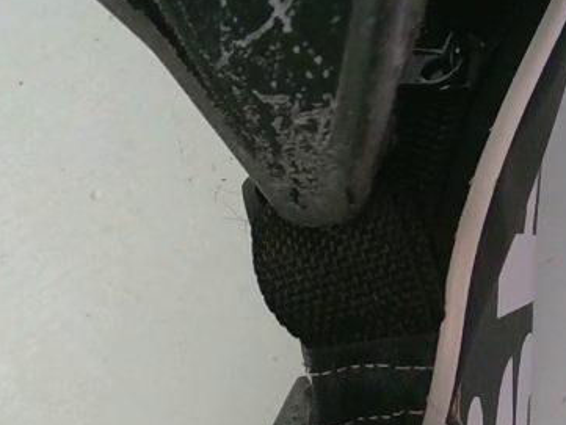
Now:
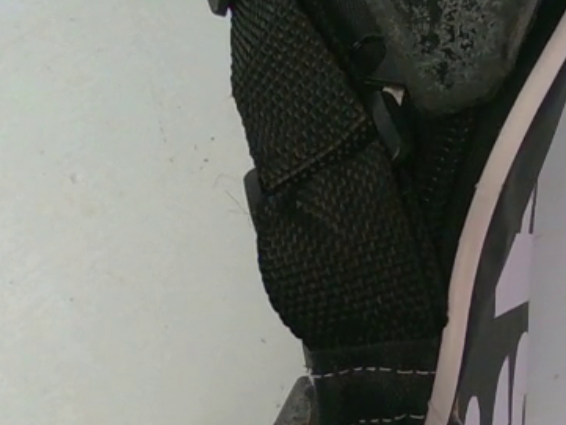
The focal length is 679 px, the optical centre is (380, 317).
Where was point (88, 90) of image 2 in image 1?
[110, 109]
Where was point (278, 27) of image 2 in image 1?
moved
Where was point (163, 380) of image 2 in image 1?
[176, 396]
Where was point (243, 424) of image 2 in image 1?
out of view
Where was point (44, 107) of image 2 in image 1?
[67, 125]
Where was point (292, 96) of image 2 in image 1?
moved
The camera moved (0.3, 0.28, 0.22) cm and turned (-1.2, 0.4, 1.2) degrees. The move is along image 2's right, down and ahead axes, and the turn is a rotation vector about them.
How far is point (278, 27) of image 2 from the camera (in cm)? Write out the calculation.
Match in image 1: it moved, so can't triangulate
Depth by eye ~ 9.2 cm
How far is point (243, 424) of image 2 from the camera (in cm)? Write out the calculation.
Match in image 1: out of view, so can't triangulate
Depth by eye ~ 28.2 cm
